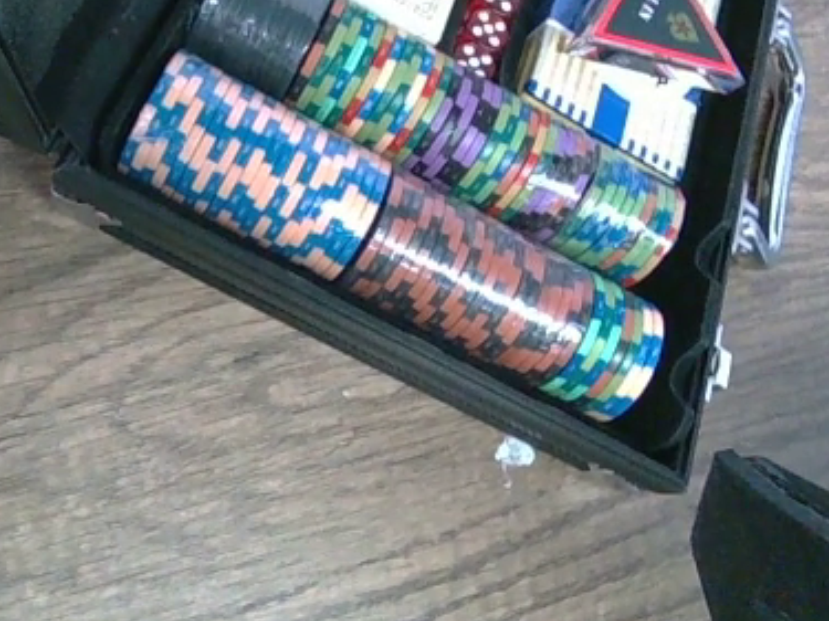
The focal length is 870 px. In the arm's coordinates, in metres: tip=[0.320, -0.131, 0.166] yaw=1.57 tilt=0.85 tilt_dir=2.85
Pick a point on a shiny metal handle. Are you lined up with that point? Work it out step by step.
Shiny metal handle: at (783, 96)
Spot straight below the gripper: (126, 527)
Offset right in the image ≈ 0.259 m
Offset up in the image ≈ 0.167 m
Image right, in the arm's axes = (cos(yaw), sin(yaw)) = (cos(1.57), sin(1.57)) = (0.001, 1.000)
Image up, in the arm's axes = (-sin(yaw), cos(yaw)) = (-1.000, 0.001)
Move = offset right * image right + offset up * image up = 0.259 * (0.001, 1.000) + 0.167 * (-1.000, 0.001) = (-0.167, 0.259) m
Goal = tip + move = (0.320, -0.131) + (-0.167, 0.259) = (0.153, 0.128) m
Length of the move = sqrt((-0.167)^2 + 0.259^2) = 0.308 m
Lined up (within 0.02 m)? 0.308 >= 0.02, so no
